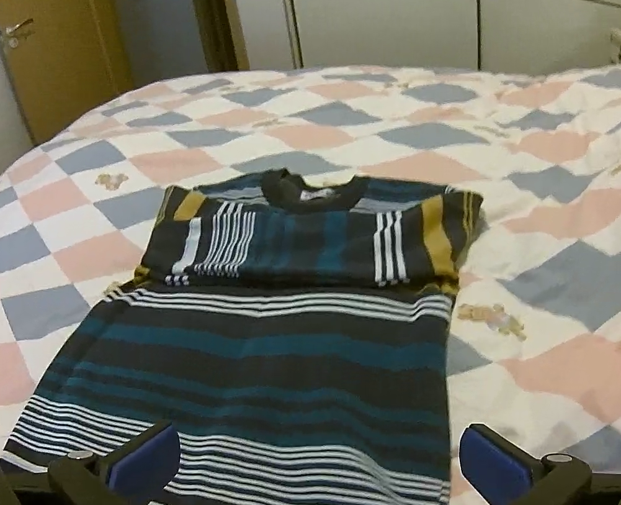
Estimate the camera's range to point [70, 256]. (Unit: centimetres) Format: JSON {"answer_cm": 72.9}
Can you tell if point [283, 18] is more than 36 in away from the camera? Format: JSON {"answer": true}
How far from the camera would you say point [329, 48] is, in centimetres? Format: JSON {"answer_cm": 217.4}
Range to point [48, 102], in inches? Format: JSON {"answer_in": 79.1}
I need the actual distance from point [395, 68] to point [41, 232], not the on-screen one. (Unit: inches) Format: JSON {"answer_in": 40.8}
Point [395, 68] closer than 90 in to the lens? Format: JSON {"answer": true}
